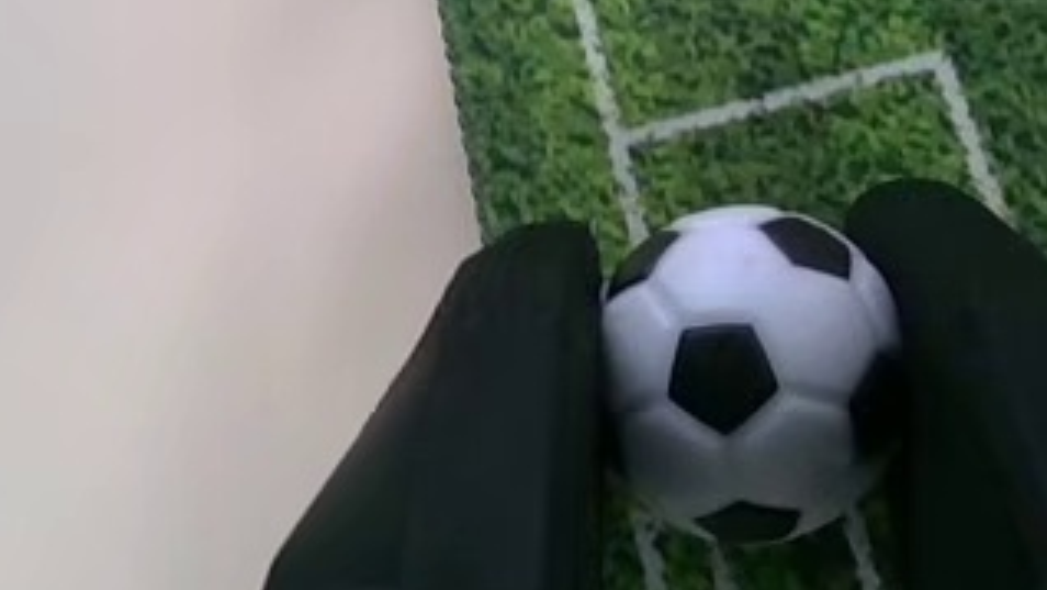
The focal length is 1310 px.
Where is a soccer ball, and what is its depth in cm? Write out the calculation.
Position in the image: (752, 370)
Edges: (743, 207), (761, 543)
Apparent size = sqrt((761 - 743)^2 + (543 - 207)^2) = 336 px
Real size ≈ 2.2 cm
Depth = focal length * real size / apparent size = 1310 * 2.2 / 336 = 8.6 cm
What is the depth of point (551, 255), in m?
0.087
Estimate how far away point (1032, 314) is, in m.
0.076
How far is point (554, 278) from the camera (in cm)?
8.4
